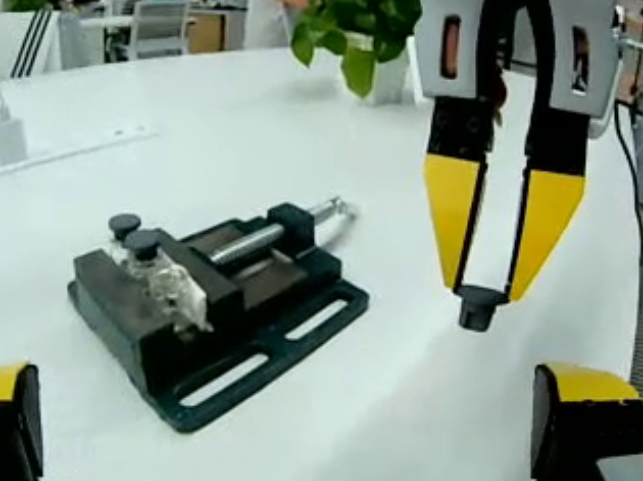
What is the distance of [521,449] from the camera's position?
0.615 feet

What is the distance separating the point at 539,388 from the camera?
11.2 centimetres

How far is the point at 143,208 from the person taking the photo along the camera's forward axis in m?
0.355

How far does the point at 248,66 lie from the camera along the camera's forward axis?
104.3cm

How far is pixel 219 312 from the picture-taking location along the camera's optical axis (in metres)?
0.209

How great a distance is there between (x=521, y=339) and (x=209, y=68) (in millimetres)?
953

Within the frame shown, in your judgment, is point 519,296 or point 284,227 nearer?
point 519,296

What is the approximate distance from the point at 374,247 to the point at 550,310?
149 millimetres

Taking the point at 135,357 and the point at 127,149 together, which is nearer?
the point at 135,357

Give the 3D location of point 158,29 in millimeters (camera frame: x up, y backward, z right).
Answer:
(1539, -2736, -1188)

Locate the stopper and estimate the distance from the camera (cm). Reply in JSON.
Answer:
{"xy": [478, 312], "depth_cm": 14.5}

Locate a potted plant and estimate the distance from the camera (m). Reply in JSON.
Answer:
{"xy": [358, 13], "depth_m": 0.681}

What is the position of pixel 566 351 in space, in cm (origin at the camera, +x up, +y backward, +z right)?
(-7.9, -25.1, 16.5)

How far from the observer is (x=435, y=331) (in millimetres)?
265

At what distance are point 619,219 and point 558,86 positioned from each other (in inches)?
17.07

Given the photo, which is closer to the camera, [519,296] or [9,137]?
[519,296]

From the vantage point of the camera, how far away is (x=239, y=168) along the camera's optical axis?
45.5cm

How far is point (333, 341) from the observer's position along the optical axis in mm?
250

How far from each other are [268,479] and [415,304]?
158 millimetres
